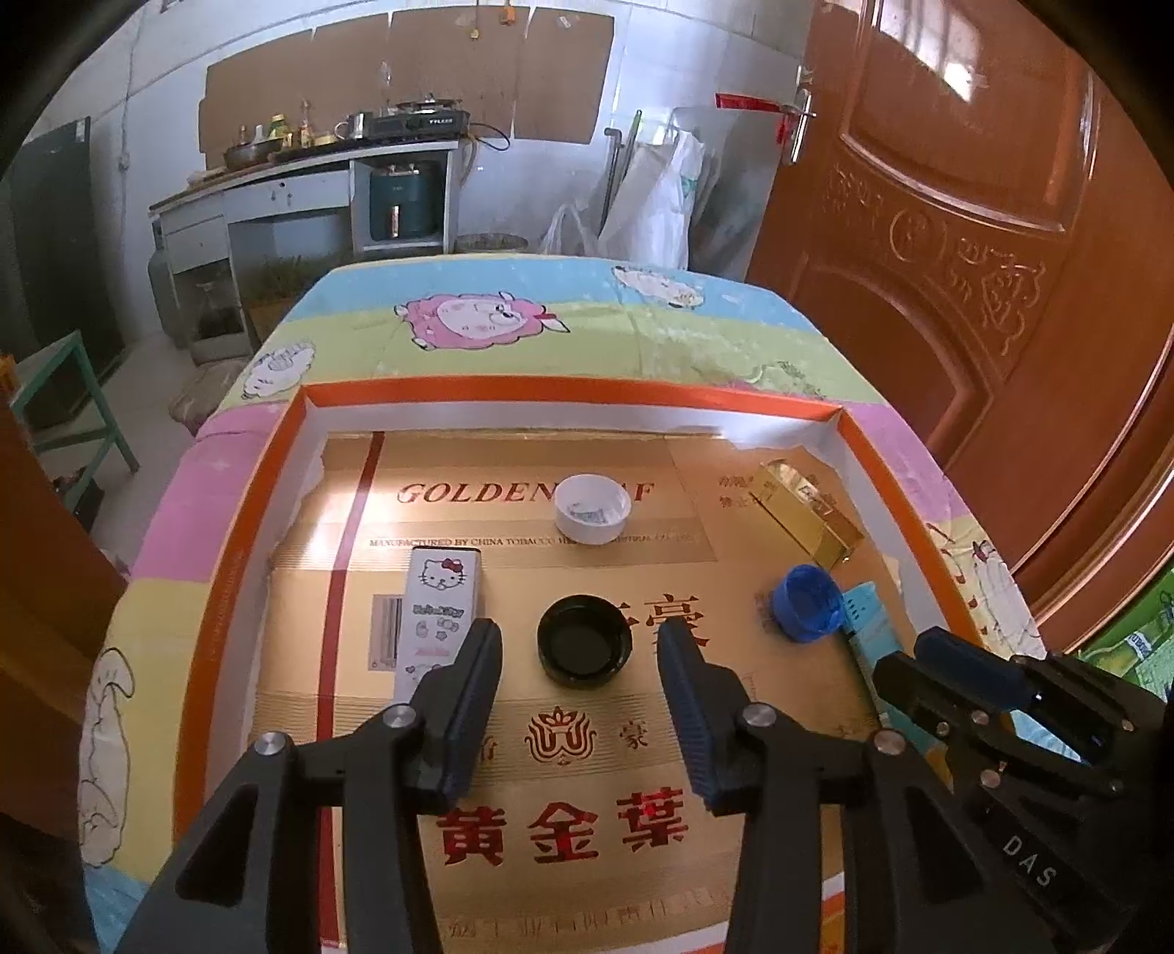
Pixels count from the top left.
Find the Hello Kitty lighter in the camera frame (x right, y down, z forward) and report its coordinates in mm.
(-45, 35, 134)
